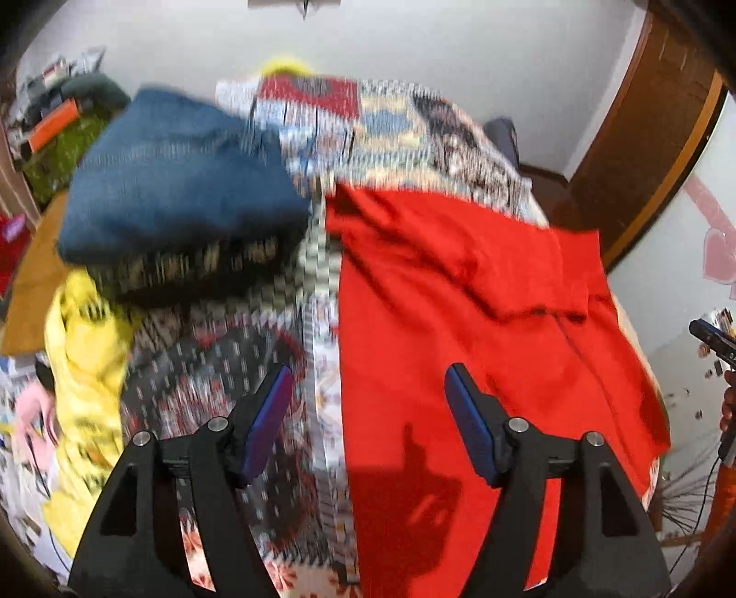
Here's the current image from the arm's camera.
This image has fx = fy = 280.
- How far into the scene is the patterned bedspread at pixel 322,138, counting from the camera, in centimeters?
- Roughly 47.4cm from the viewpoint.
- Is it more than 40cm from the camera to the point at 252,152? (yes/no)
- No
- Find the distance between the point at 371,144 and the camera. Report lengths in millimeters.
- 506mm or so.
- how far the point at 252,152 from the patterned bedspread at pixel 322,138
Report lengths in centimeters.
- Close to 28.9cm.
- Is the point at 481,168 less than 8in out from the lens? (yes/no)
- No
